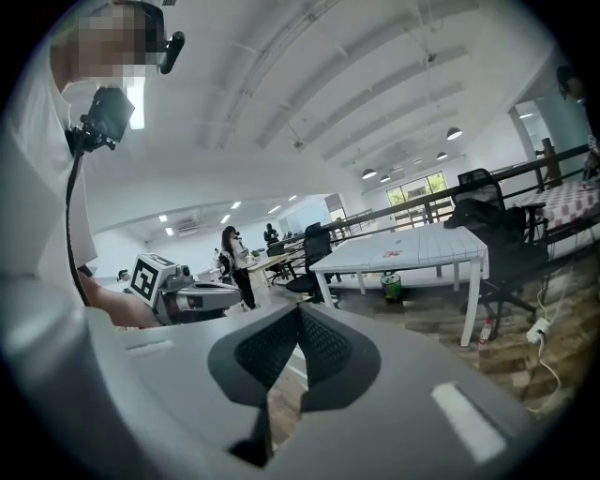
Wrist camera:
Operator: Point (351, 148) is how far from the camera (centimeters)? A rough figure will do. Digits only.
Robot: 464
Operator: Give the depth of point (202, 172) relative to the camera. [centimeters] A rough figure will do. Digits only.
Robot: 242
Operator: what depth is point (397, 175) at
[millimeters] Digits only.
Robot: 5110
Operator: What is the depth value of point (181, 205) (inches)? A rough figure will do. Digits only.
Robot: 80
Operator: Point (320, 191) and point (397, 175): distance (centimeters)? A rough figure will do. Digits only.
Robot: 375
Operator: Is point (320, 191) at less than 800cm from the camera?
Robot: Yep.
